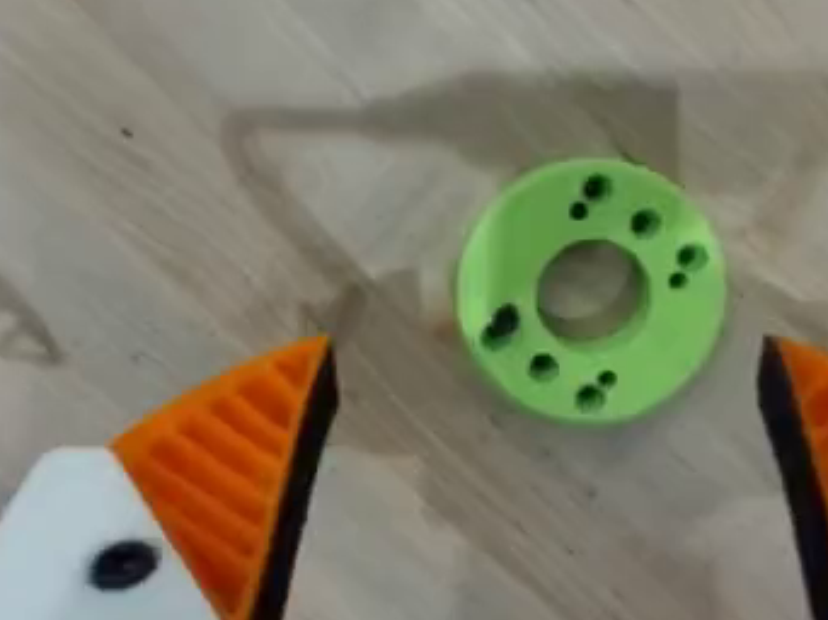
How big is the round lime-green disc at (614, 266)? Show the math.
True size ≈ 8.5 cm
Opposite edges: (498, 384), (684, 197)
Apparent size = sqrt((684 - 498)^2 + (384 - 197)^2) = 264 px
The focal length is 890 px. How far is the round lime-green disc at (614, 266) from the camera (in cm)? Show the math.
Distance = focal length * true size / apparent size = 890 * 8.5 / 264 = 28.7 cm
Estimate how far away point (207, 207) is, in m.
0.29
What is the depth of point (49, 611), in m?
0.14
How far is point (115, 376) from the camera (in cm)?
30.0
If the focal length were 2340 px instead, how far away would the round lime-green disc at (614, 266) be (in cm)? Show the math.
Distance = focal length * true size / apparent size = 2340 * 8.5 / 264 = 75.3 cm
